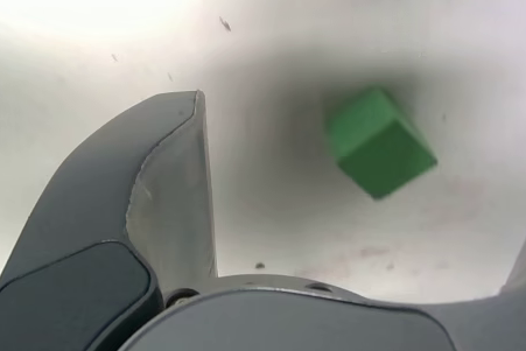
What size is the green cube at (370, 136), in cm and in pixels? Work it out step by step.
True span ≈ 5.5 cm
Opposite edges: (348, 103), (403, 184)
Apparent span = √((403 − 348)² + (184 − 103)²) = 98 px
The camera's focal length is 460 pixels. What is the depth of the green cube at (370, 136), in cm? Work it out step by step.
Depth = focal length × true span / apparent span = 460 × 5.5 / 98 = 25.8 cm
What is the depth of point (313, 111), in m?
0.27
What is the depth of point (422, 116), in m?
0.27
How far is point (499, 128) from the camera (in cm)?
27.3
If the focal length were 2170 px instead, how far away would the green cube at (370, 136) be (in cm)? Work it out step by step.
Depth = focal length × true span / apparent span = 2170 × 5.5 / 98 = 121.8 cm
